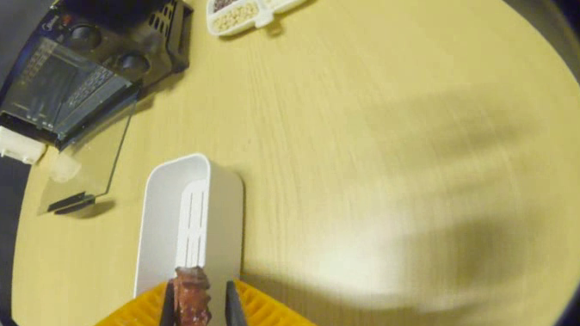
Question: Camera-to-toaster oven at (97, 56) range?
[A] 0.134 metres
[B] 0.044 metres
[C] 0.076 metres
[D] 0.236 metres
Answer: [D]

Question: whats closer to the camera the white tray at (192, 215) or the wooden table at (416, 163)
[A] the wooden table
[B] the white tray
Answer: [A]

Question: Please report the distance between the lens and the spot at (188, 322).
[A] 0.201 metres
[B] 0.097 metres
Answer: [B]

